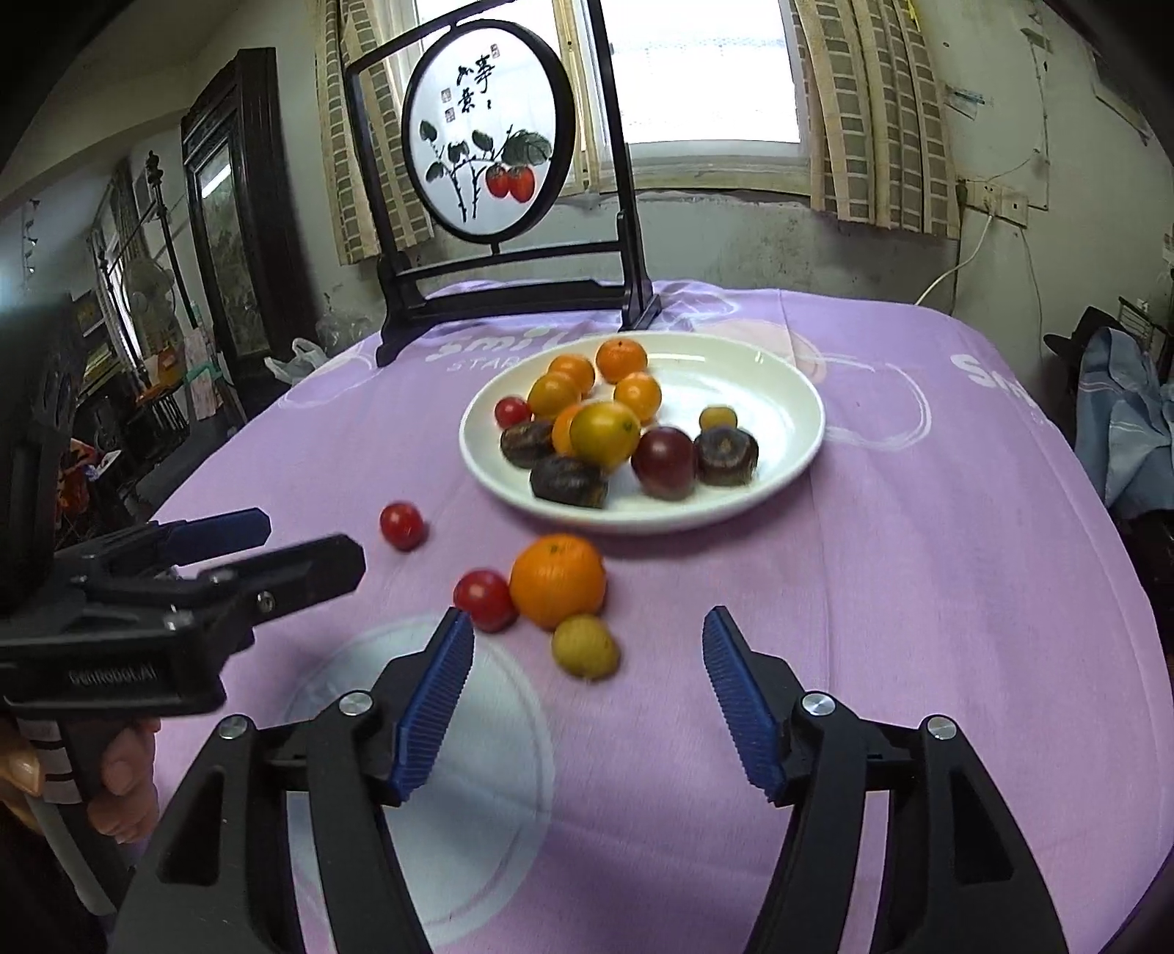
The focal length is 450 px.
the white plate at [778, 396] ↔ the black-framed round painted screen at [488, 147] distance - 414 millimeters.
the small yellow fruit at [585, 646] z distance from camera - 184 millimeters.
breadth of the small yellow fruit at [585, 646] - 26 millimeters.
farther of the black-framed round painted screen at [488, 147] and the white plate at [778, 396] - The black-framed round painted screen.
